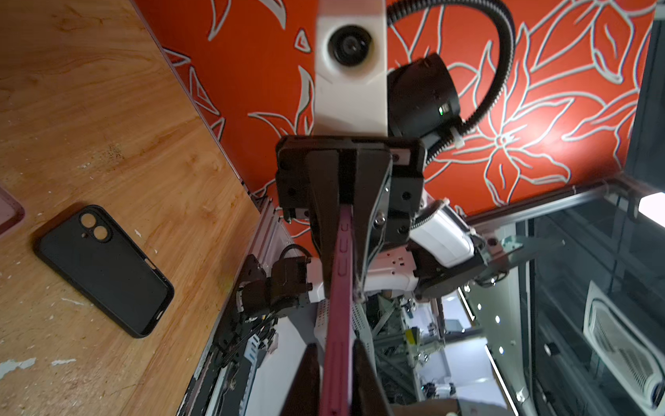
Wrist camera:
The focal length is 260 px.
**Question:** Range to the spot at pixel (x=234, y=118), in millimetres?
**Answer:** approximately 655 millimetres

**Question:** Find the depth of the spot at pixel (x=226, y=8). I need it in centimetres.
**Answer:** approximately 53.9 centimetres

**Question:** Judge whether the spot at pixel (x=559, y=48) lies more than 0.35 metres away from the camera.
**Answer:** yes

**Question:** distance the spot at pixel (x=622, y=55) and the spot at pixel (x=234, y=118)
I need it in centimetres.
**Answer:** approximately 87.5 centimetres

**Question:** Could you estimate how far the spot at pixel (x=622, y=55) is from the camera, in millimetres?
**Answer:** approximately 569 millimetres

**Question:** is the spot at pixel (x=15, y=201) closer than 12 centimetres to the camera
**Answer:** no

